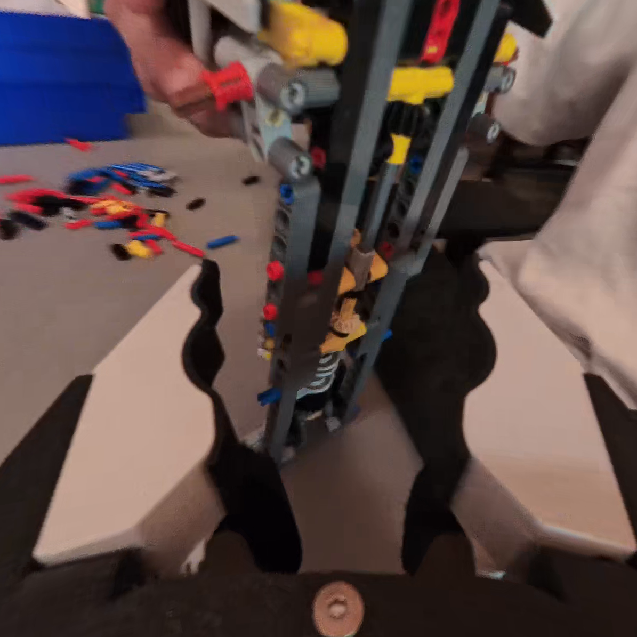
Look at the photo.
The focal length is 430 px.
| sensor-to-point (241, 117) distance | 9.9cm |
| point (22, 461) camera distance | 7.5cm |
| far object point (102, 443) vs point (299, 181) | point (299, 181) |
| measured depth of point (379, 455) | 23.3cm |
